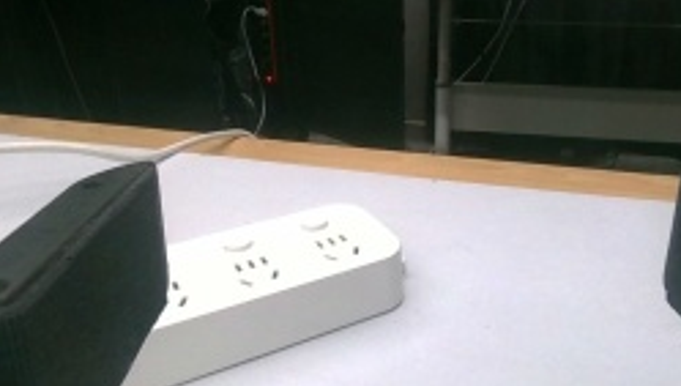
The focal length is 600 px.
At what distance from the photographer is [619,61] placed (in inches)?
81.83

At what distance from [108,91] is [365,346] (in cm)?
166.9

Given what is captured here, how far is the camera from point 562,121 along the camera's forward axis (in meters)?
1.812

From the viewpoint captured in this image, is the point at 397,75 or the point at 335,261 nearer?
the point at 335,261

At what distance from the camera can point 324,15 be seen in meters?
2.186

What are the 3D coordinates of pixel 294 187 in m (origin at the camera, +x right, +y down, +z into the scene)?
(-0.035, -0.005, 0.452)

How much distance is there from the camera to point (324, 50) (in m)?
2.255

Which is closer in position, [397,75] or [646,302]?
[646,302]

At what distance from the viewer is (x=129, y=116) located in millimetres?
1811

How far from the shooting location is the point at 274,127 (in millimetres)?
2382

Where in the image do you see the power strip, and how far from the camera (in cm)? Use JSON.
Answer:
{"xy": [280, 286], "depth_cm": 27.3}

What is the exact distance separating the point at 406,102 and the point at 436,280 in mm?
1888

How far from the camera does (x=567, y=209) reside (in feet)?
1.311

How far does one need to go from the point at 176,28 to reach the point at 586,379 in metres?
1.708

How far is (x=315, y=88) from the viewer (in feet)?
7.717

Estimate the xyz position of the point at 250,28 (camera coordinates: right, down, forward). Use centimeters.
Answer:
(-35.2, -64.1, 228.7)

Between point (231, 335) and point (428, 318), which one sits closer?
point (231, 335)
